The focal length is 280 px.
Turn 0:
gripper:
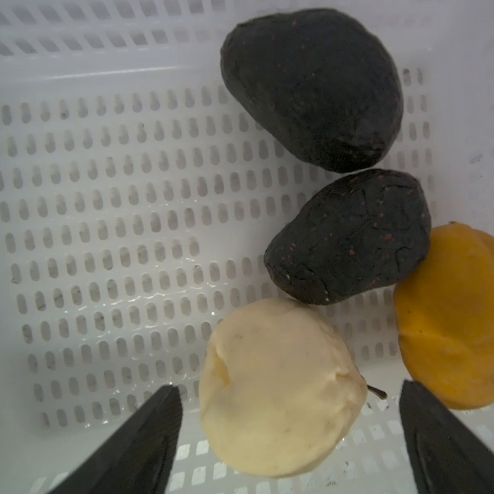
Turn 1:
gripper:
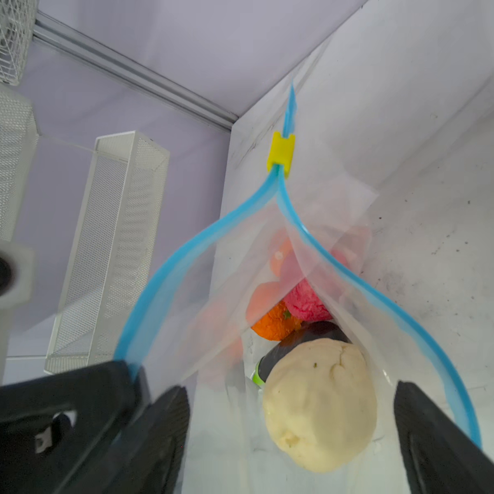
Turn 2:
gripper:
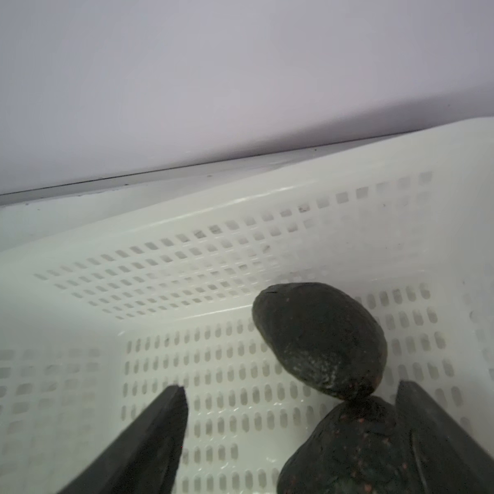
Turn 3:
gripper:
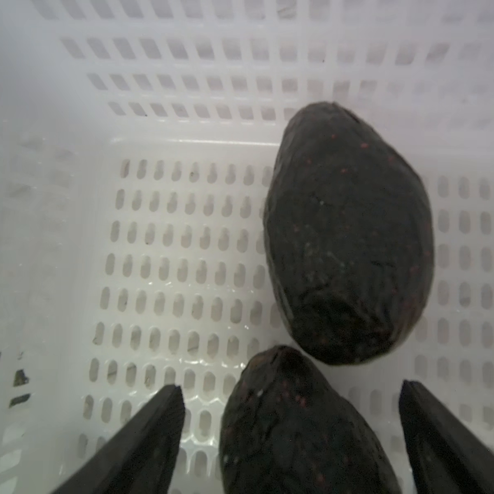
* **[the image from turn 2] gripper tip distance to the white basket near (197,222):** 0.100 meters
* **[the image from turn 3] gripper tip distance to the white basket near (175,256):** 0.083 meters
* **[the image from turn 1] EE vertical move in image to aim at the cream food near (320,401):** Down
